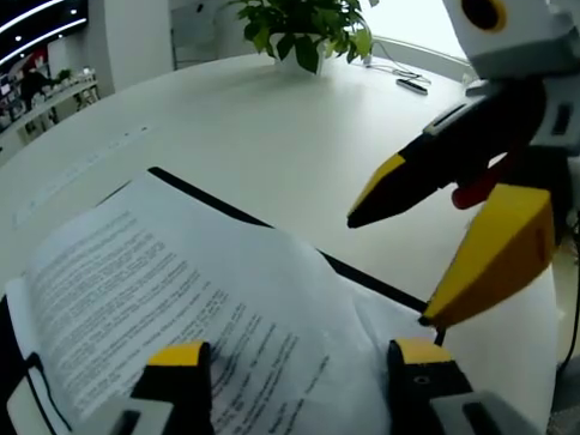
Prompt: Do you have the top page in sight?
Response: yes

